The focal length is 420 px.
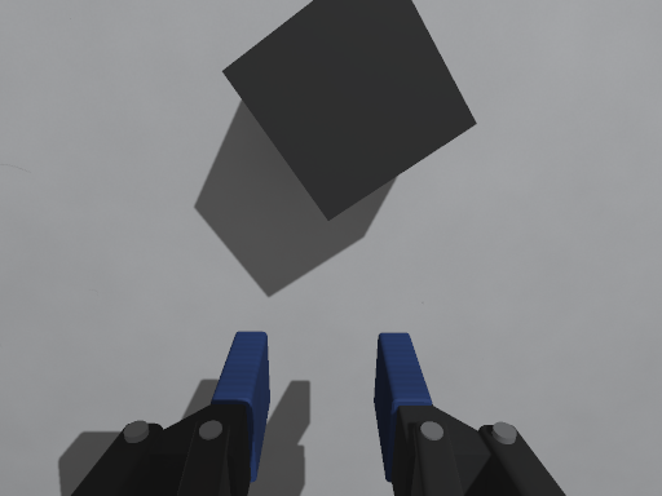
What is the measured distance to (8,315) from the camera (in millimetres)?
186

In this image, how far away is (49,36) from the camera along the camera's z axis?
148 mm

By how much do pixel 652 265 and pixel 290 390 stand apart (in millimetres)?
175

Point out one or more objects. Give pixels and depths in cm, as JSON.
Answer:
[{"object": "block", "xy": [351, 96], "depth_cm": 11.1}]

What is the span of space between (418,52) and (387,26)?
0.010 metres

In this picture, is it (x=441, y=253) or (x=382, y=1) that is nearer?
(x=382, y=1)

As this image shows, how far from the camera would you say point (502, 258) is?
182 mm

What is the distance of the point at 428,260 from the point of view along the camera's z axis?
0.596 feet

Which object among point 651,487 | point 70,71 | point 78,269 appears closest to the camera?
point 70,71

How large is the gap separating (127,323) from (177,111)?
0.098m

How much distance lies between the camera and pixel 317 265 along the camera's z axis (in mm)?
181

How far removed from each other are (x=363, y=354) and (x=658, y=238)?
13.9 centimetres

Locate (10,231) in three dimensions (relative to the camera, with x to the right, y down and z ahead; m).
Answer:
(-0.133, -0.007, 0.173)

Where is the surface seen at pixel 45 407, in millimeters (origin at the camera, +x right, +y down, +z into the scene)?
(-140, 78, 204)

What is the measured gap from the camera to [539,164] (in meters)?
0.168

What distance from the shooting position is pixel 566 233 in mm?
179

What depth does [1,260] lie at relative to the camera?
0.177m

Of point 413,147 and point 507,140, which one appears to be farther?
point 507,140
